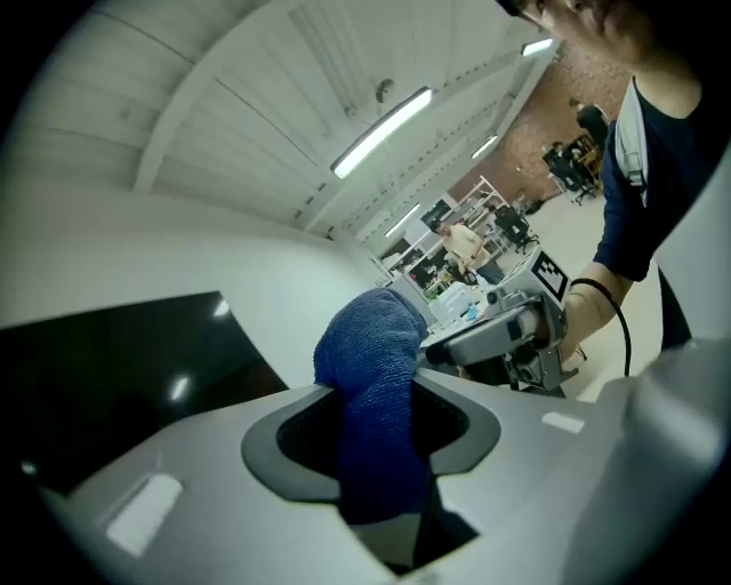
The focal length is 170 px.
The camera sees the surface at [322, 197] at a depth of 1.91 m.
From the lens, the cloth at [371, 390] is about 0.09 m away.
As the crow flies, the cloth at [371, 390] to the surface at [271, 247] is 1.46 m.
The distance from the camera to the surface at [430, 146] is 2.56 m.
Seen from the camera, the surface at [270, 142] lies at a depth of 0.96 m.
